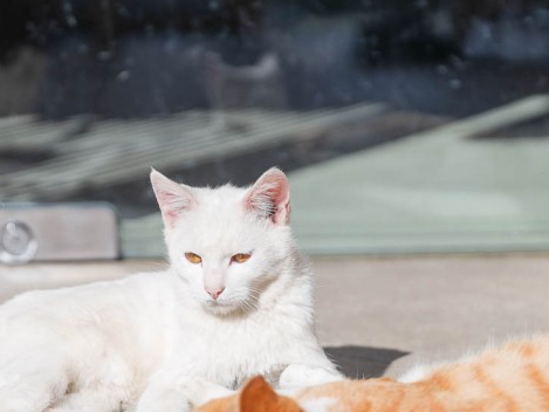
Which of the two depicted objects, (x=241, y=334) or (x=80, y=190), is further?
(x=80, y=190)

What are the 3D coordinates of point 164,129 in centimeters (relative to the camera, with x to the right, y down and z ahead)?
(-47, -32, 508)

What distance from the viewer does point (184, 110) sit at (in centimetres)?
508

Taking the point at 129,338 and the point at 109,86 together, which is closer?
the point at 129,338

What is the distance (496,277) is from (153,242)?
1.34 m

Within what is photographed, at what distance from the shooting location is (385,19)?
16.8 feet

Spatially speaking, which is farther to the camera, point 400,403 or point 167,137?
point 167,137

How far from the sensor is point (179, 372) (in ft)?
9.22

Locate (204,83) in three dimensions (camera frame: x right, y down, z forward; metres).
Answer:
(-0.30, -0.52, 5.08)

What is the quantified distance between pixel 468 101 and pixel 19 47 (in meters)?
1.89

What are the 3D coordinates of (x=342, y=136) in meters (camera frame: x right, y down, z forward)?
(0.29, -0.30, 5.21)

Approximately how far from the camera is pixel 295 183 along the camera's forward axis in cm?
511

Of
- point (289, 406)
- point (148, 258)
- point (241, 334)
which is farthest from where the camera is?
point (148, 258)

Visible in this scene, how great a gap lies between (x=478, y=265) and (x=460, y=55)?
100cm

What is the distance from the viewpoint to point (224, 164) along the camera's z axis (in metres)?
5.12

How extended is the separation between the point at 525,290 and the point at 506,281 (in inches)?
5.8

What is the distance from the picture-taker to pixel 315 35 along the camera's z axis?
5.13 meters

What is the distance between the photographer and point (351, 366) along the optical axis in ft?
10.8

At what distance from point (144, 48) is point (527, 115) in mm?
1650

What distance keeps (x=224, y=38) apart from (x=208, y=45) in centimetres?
7

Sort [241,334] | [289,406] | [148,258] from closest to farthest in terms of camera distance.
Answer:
[289,406], [241,334], [148,258]

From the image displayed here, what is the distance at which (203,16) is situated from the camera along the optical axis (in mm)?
5017

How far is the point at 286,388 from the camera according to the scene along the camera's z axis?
9.05 ft
